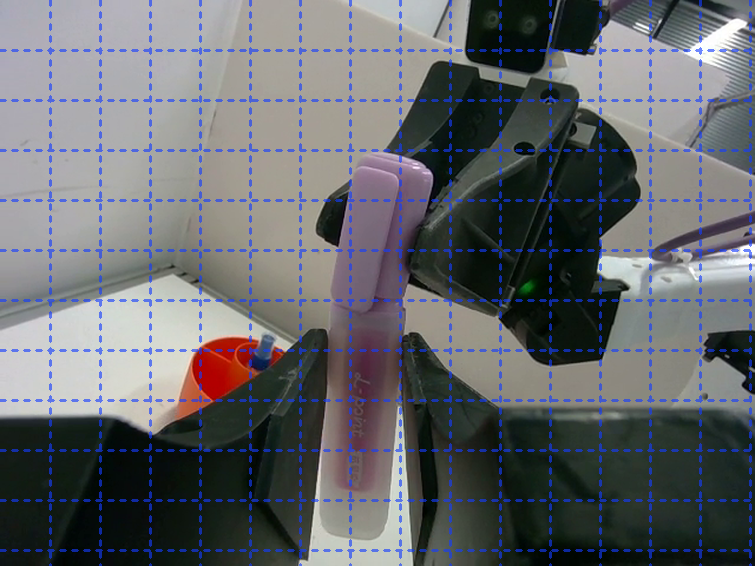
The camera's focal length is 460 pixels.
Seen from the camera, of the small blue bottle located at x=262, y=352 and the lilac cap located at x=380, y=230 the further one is the small blue bottle.
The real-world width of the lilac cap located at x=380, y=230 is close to 0.8 inches.
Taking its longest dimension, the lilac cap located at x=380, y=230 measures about 1.8 inches.
